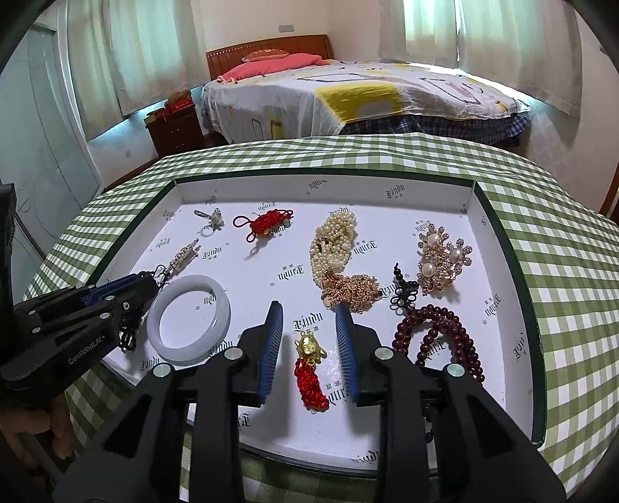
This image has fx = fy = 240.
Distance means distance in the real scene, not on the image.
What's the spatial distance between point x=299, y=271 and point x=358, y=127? 42.0 cm.
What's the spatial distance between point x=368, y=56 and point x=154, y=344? 255.0 cm.
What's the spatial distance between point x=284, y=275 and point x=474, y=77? 173.3 cm.
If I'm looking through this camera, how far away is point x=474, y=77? 93.8 cm.
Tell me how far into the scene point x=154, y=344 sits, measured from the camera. 13.3 cm.
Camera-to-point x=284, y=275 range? 17.2 cm.
